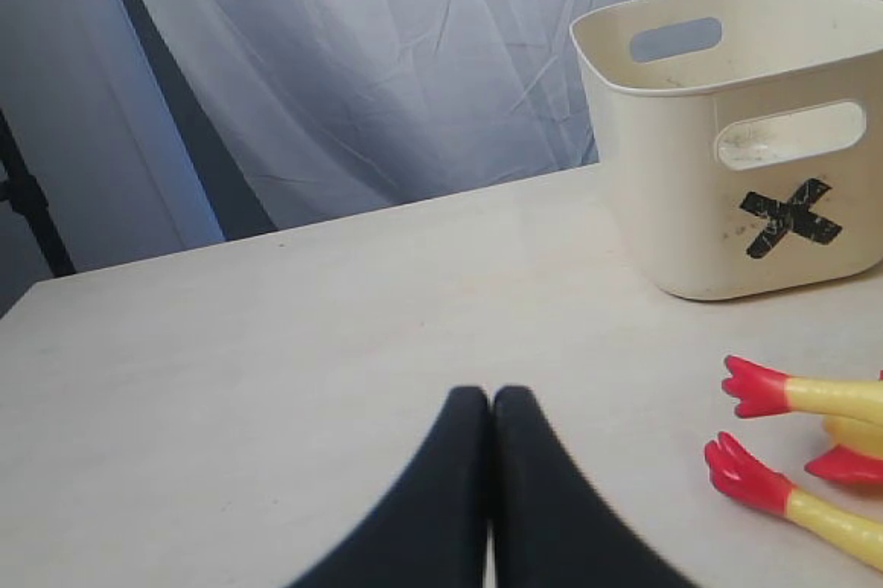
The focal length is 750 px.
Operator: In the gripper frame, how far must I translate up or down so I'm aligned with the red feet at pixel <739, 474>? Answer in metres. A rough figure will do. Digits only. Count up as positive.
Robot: -0.14
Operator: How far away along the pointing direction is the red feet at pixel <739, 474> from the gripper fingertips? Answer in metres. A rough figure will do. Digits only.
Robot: 0.17
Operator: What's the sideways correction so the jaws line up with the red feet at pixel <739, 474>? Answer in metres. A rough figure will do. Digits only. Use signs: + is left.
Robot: -0.11
